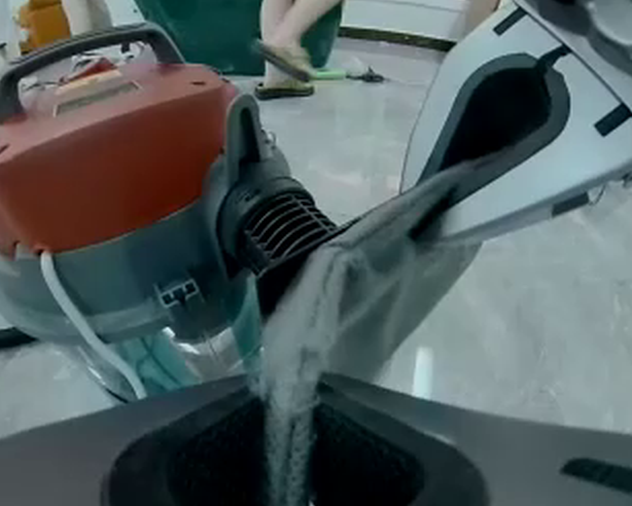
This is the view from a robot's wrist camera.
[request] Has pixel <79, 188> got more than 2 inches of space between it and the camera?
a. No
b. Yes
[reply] b
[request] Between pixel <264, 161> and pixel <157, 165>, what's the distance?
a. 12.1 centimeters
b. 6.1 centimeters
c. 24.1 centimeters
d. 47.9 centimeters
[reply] b
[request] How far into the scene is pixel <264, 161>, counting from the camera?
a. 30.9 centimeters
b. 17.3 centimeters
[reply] b
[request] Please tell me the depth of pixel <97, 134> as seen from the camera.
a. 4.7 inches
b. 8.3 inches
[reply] a
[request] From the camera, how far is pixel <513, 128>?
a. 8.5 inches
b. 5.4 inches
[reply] b
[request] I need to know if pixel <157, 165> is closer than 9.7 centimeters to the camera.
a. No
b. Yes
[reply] a
